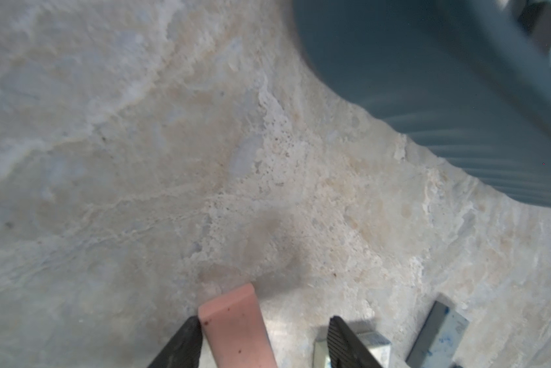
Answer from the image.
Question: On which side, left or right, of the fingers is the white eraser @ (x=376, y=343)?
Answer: right

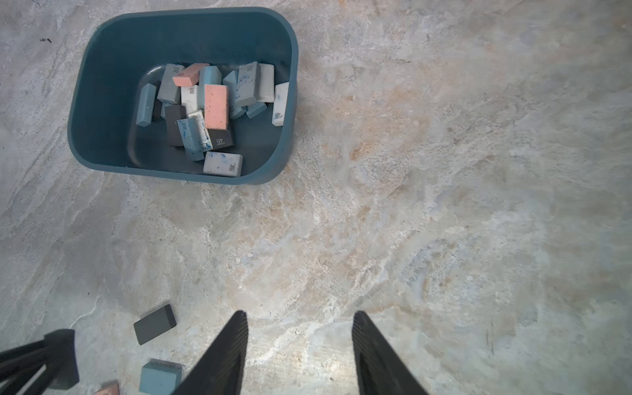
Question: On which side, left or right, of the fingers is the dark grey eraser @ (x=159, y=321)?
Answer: left

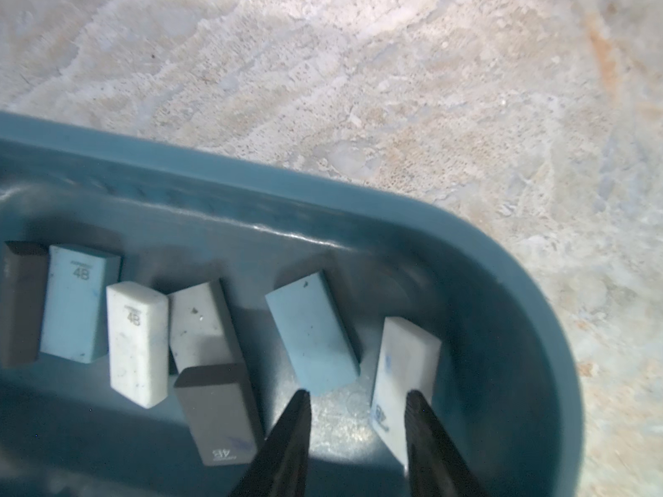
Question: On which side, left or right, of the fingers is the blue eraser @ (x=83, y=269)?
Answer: left

